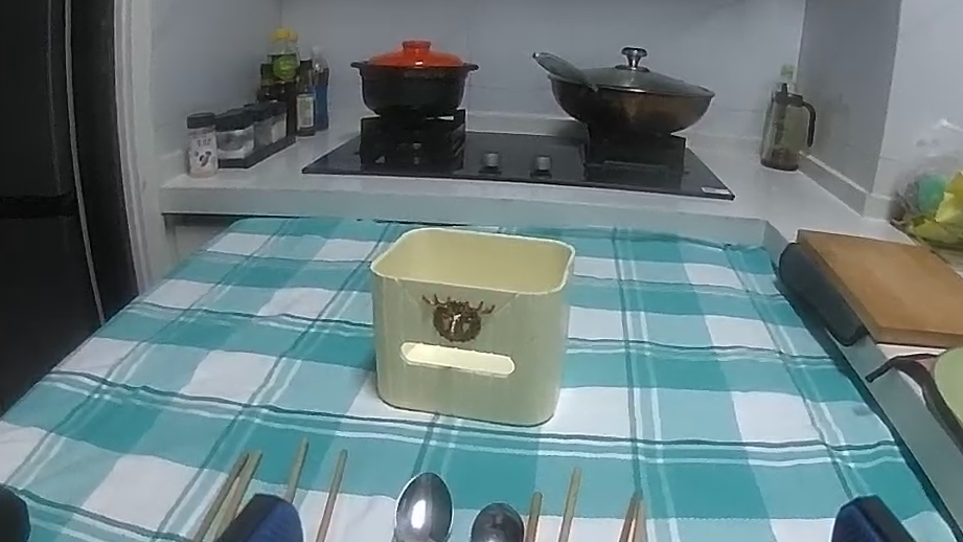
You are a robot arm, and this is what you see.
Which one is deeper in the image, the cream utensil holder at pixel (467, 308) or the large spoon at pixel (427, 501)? It would be the cream utensil holder.
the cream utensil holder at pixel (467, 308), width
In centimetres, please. The cream utensil holder at pixel (467, 308): about 16.0 cm.
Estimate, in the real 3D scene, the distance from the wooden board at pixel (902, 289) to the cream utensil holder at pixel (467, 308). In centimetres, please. Roughly 51.3 cm in a straight line.
